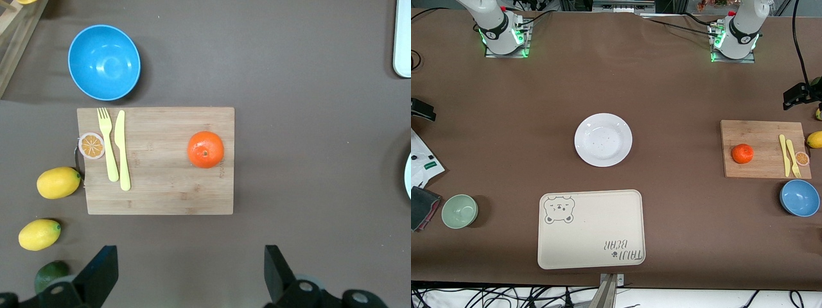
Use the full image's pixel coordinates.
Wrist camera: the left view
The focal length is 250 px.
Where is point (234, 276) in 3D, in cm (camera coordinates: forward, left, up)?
(60.4, -6.6, -29.3)

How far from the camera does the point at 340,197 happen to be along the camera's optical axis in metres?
0.566

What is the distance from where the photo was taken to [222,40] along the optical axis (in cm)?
50.2

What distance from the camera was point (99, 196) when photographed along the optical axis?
0.552 m

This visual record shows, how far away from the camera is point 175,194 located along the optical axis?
1.809 feet

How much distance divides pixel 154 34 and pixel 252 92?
0.231m

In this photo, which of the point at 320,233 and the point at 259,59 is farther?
the point at 320,233

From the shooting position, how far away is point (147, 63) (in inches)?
20.11

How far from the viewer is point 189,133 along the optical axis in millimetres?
524

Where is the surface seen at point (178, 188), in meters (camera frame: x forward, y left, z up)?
(0.549, 0.063, -0.071)

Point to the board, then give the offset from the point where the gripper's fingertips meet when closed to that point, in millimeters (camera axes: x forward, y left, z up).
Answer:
[167, 186], offset (383, 78, -3)

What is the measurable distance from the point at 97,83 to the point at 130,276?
452 millimetres

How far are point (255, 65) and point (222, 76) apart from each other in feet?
0.232

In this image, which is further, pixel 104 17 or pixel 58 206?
pixel 58 206

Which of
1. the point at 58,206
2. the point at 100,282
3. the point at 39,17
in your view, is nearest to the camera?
the point at 100,282

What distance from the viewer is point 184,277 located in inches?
23.78

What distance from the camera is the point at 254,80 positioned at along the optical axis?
517mm

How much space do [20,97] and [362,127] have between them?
0.736m
